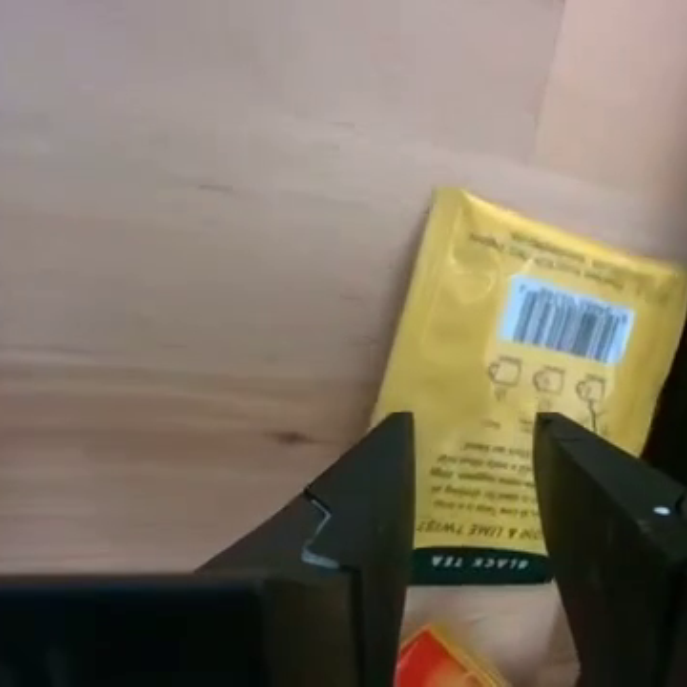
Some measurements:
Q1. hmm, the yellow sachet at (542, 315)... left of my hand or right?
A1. Right

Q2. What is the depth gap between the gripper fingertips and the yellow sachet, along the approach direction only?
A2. Around 0.021 m

